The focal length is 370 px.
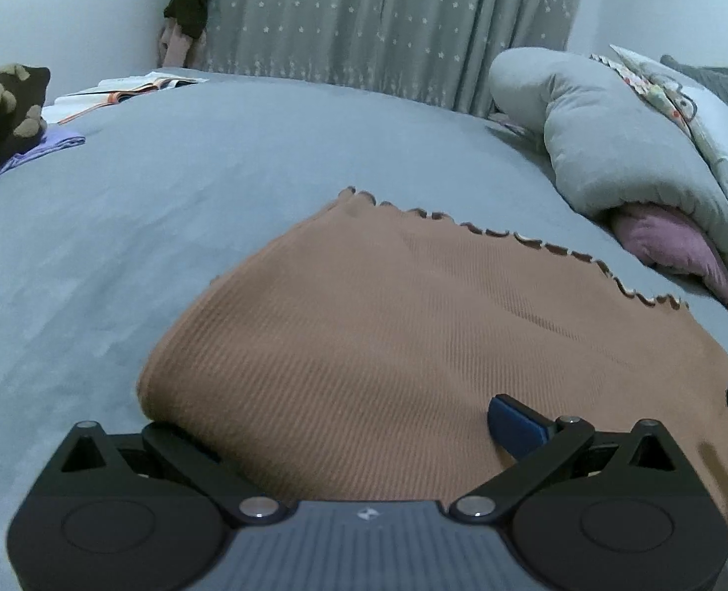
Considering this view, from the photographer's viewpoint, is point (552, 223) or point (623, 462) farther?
point (552, 223)

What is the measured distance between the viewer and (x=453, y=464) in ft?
0.37

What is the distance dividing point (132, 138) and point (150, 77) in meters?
0.78

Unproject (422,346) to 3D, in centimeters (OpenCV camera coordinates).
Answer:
(2.5, 2.2, 15.4)

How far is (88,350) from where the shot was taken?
0.14 m

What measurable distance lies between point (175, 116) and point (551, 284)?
2.108 feet

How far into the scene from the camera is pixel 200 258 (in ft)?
0.70

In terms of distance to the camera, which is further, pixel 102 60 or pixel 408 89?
pixel 408 89

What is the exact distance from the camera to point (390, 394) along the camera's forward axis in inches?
4.74

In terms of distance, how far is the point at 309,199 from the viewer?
0.31 m

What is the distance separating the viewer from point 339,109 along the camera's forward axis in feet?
2.42

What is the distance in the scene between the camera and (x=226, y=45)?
1929 mm

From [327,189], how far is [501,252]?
16.9 cm

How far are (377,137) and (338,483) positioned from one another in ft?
1.83

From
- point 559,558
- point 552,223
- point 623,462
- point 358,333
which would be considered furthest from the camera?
point 552,223

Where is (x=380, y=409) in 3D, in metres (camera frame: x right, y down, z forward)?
(0.005, 0.036, 0.115)

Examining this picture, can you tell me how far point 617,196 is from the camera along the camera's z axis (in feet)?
1.38

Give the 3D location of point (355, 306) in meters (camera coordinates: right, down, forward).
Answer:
(-0.003, 0.005, 0.156)

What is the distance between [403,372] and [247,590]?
99mm

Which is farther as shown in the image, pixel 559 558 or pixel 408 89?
pixel 408 89

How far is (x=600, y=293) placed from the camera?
247 millimetres

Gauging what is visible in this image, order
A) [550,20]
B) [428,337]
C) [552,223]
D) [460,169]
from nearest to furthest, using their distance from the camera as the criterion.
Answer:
[428,337], [552,223], [460,169], [550,20]

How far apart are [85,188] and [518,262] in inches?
15.57
